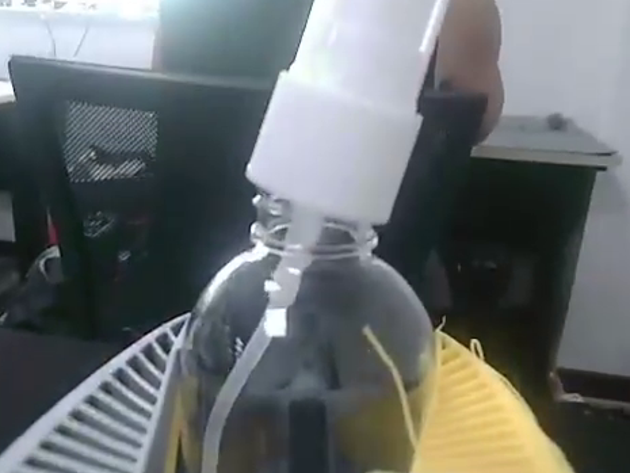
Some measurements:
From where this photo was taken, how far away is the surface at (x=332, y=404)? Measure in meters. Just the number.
0.100
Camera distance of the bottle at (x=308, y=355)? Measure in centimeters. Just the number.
10.1
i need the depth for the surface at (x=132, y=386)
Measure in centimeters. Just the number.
10.1
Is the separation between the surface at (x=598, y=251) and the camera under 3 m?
yep
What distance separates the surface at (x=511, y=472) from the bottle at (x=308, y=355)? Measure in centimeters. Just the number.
3.3
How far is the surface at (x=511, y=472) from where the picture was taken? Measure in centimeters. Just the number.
8.9
